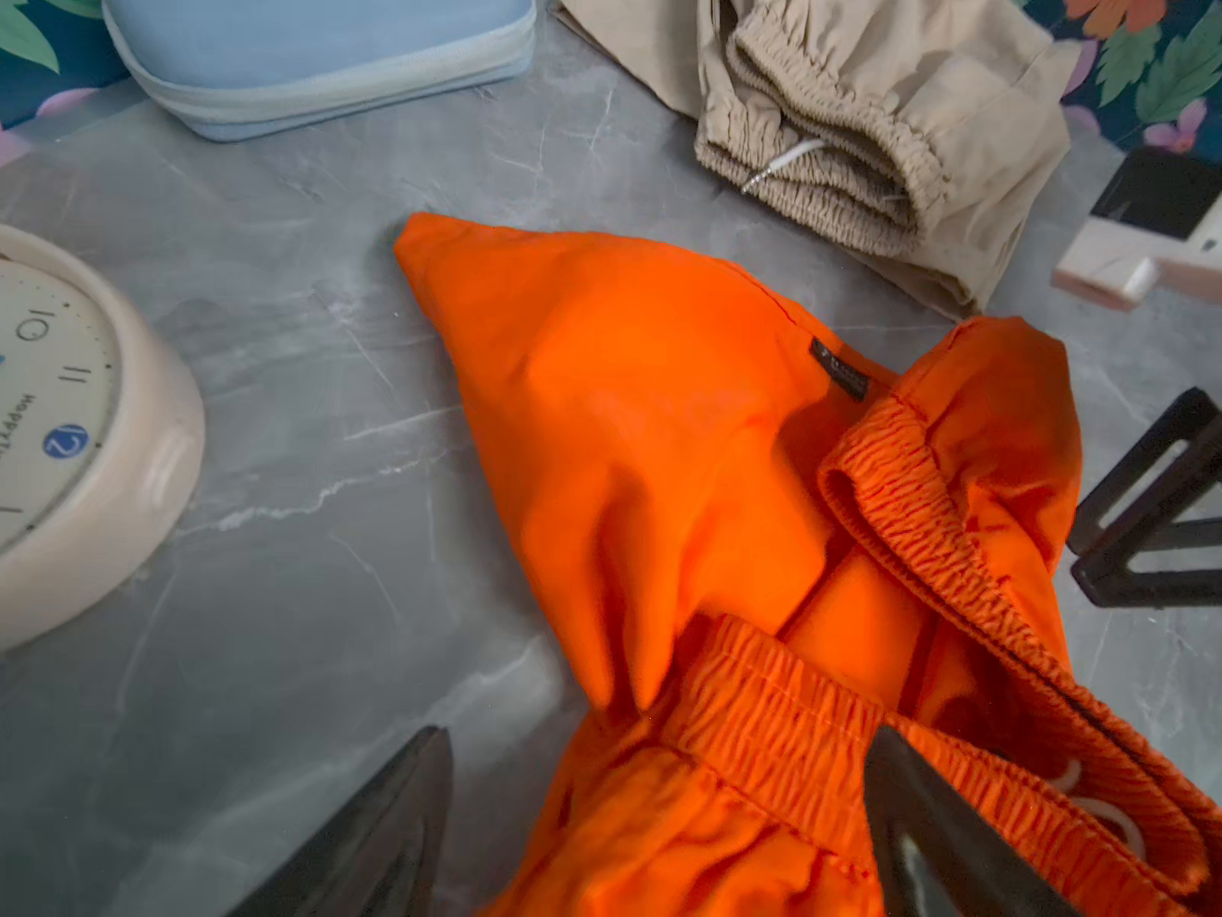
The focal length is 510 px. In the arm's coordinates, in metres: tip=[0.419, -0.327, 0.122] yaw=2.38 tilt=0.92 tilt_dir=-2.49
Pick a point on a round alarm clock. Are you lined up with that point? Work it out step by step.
Round alarm clock: pixel (81, 427)
Where the gripper would land if lowered straight down: (611, 743)
Error right in the image ≈ -0.164 m
Error up in the image ≈ 0.082 m
Image right, in the arm's axes = (cos(yaw), sin(yaw)) = (cos(2.38), sin(2.38)) = (-0.724, 0.690)
Image up, in the arm's axes = (-sin(yaw), cos(yaw)) = (-0.690, -0.724)
Move = error right × image right + error up × image up = -0.164 × (-0.724, 0.690) + 0.082 × (-0.690, -0.724) = (0.062, -0.173) m
Goal = tip + move = (0.419, -0.327) + (0.062, -0.173) = (0.481, -0.500) m
Distance to move = √(0.062² + (-0.173)²) = 0.184 m
Lined up (within 0.02 m)? 0.184 ≥ 0.02, so no
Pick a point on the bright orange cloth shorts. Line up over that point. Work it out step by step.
Bright orange cloth shorts: pixel (785, 545)
Where the gripper would land if lowered straight down: (611, 743)
Error right in the image ≈ 0.072 m
Error up in the image ≈ 0.067 m
Image right, in the arm's axes = (cos(yaw), sin(yaw)) = (cos(2.38), sin(2.38)) = (-0.724, 0.690)
Image up, in the arm's axes = (-sin(yaw), cos(yaw)) = (-0.690, -0.724)
Move = error right × image right + error up × image up = 0.072 × (-0.724, 0.690) + 0.067 × (-0.690, -0.724) = (-0.098, 0.001) m
Goal = tip + move = (0.419, -0.327) + (-0.098, 0.001) = (0.321, -0.326) m
Distance to move = √((-0.098)² + 0.001²) = 0.098 m
Already lined up (within 0.02 m)? 0.098 ≥ 0.02, so no
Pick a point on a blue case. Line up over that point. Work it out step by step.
Blue case: pixel (255, 66)
Where the gripper would land if lowered straight down: (611, 743)
Error right in the image ≈ -0.161 m
Error up in the image ≈ 0.241 m
Image right, in the arm's axes = (cos(yaw), sin(yaw)) = (cos(2.38), sin(2.38)) = (-0.724, 0.690)
Image up, in the arm's axes = (-sin(yaw), cos(yaw)) = (-0.690, -0.724)
Move = error right × image right + error up × image up = -0.161 × (-0.724, 0.690) + 0.241 × (-0.690, -0.724) = (-0.050, -0.286) m
Goal = tip + move = (0.419, -0.327) + (-0.050, -0.286) = (0.369, -0.613) m
Distance to move = √((-0.050)² + (-0.286)²) = 0.290 m
Already lined up (within 0.02 m)? 0.290 ≥ 0.02, so no
